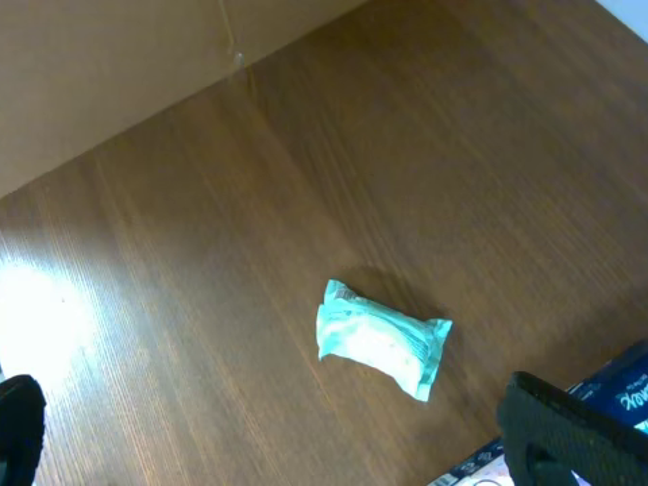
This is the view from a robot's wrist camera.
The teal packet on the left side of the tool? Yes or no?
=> No.
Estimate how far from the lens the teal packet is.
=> Approximately 0.390 m.
